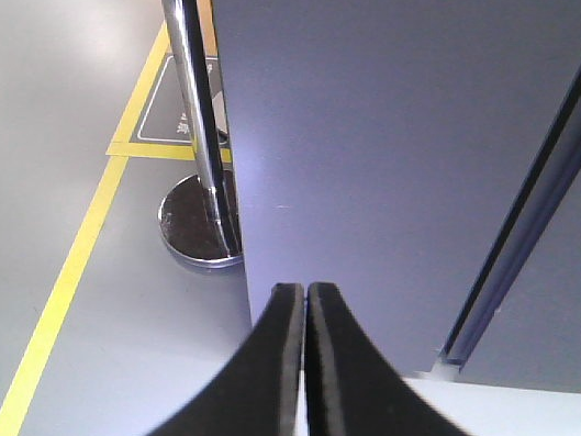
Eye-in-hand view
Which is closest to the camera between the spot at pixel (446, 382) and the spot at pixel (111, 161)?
The spot at pixel (446, 382), I think.
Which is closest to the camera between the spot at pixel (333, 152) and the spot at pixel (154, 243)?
The spot at pixel (333, 152), I think.
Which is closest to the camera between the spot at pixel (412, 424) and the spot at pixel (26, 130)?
The spot at pixel (412, 424), I think.
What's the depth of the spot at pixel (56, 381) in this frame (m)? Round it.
It's roughly 1.2 metres from the lens.
